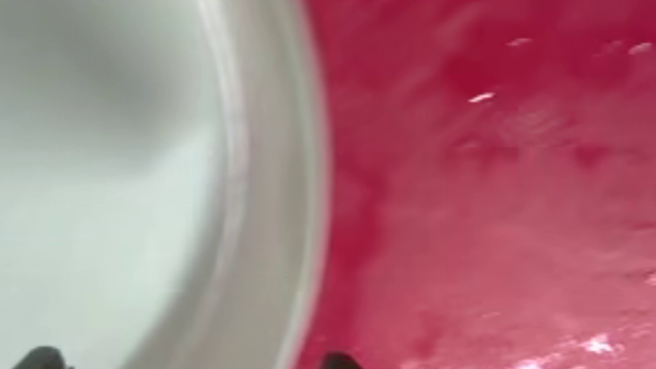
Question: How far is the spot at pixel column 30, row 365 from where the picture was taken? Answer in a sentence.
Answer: The spot at pixel column 30, row 365 lies at roughly 8.3cm from the camera.

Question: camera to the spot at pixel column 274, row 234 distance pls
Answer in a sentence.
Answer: From where the picture was taken, the spot at pixel column 274, row 234 is about 13.5cm away.

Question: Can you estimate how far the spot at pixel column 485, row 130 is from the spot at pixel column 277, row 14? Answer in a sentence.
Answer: Measured point to point, the spot at pixel column 277, row 14 and the spot at pixel column 485, row 130 are 4.1cm apart.

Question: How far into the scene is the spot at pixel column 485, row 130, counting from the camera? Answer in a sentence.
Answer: Relative to the camera, the spot at pixel column 485, row 130 sits at a depth of 13.3cm.

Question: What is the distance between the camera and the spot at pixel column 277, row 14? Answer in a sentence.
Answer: Seen from the camera, the spot at pixel column 277, row 14 lies at a depth of 12.0cm.

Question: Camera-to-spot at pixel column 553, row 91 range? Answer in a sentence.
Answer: Seen from the camera, the spot at pixel column 553, row 91 lies at a depth of 13.2cm.

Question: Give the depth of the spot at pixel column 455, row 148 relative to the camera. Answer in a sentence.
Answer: Judging by eye, the spot at pixel column 455, row 148 is 13.4cm from the camera.

